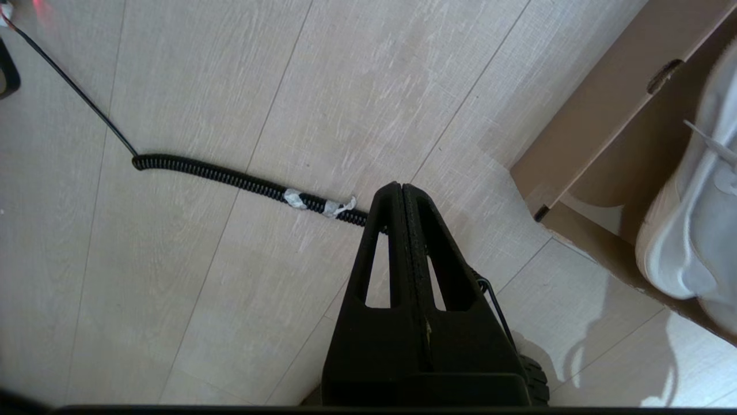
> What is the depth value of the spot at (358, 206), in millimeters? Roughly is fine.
approx. 510 mm
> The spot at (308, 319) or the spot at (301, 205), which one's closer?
the spot at (301, 205)
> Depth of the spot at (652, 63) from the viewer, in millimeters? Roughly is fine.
approx. 303 mm
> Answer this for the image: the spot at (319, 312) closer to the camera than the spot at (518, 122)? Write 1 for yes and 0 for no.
0
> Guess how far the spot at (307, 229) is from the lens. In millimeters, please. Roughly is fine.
approx. 535 mm
